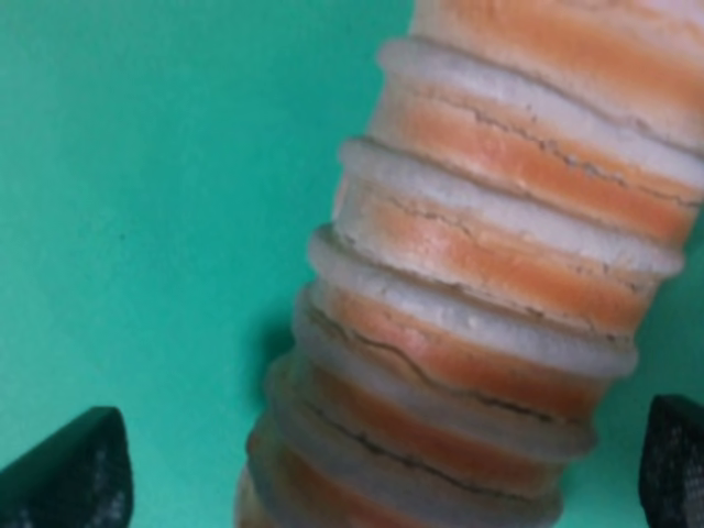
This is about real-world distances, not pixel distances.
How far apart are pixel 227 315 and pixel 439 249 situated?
6.6 cm

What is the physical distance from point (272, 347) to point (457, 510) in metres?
0.061

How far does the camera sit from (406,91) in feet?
0.374

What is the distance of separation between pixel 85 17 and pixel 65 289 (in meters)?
0.062

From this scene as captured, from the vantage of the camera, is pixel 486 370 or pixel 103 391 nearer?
pixel 486 370

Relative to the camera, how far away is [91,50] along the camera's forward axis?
15.0 cm

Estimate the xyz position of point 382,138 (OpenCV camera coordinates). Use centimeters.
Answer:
(0.5, -2.2, 11.8)

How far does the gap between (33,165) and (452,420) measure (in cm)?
11.3

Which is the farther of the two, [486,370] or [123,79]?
[123,79]

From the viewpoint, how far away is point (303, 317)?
125mm

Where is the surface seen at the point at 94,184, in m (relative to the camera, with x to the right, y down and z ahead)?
(-0.060, -0.019, 0.155)

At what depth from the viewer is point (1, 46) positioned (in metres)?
0.153

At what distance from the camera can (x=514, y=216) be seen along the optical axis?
0.343ft

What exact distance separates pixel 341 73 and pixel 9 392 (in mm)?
112

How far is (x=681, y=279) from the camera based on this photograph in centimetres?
14.0

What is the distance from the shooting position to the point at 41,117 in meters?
0.154

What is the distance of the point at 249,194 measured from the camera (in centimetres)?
15.0

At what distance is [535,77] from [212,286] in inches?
3.38

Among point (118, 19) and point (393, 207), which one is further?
point (118, 19)

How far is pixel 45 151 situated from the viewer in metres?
0.156

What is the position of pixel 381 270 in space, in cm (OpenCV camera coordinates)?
(0.4, 0.1, 11.2)
